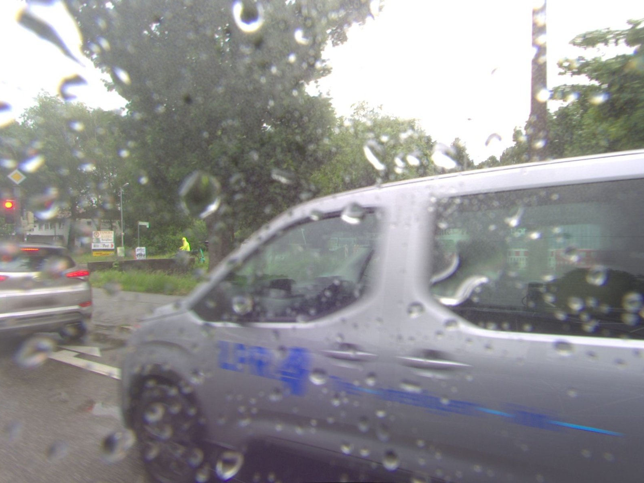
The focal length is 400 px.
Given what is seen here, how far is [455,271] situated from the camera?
5.08 ft

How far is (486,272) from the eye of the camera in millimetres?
1418

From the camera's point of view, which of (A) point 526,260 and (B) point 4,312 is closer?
(A) point 526,260

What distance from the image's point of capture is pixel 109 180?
58.6m

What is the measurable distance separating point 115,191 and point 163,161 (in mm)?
49431

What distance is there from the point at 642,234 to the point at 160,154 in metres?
11.9

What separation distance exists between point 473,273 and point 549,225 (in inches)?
12.0

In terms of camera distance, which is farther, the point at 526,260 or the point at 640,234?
the point at 526,260

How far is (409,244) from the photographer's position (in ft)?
5.12

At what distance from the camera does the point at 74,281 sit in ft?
21.1

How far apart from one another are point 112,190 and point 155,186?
44.3 metres

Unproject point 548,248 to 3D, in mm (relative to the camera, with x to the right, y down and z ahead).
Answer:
(801, 24, 1345)

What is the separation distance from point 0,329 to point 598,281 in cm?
695

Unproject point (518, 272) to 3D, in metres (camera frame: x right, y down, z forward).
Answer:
(0.69, 0.10, 1.34)

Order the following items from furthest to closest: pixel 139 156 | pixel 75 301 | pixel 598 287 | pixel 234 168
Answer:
pixel 139 156 > pixel 234 168 > pixel 75 301 > pixel 598 287

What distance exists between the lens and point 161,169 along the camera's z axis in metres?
11.6

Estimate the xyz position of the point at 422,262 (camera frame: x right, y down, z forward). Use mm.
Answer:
(409, 81, 1569)

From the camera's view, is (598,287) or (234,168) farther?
(234,168)

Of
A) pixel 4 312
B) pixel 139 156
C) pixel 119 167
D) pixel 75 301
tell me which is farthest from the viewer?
pixel 119 167

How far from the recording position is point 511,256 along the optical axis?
142 cm

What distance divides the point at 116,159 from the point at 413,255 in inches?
2321

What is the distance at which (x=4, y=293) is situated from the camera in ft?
18.7

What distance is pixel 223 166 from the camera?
427 inches
